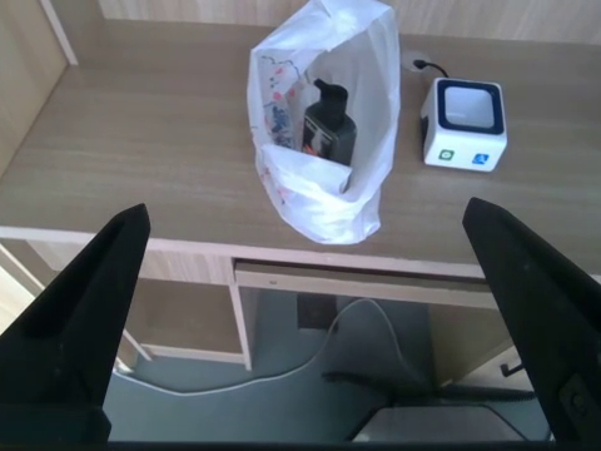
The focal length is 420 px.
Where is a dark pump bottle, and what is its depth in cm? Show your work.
Pixel: (329, 127)
Opposite edges: (306, 116), (355, 127)
Size in pixels = √((355 - 306)² + (127 - 116)²) = 50 px
True size ≈ 5.9 cm
Distance from the camera = focal length × true size / size in pixels = 420 × 5.9 / 50 = 49.6 cm
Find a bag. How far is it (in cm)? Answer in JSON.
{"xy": [334, 44], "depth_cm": 63.5}
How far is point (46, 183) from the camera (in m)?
0.57
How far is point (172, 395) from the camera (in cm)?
110.7
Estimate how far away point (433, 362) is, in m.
1.14
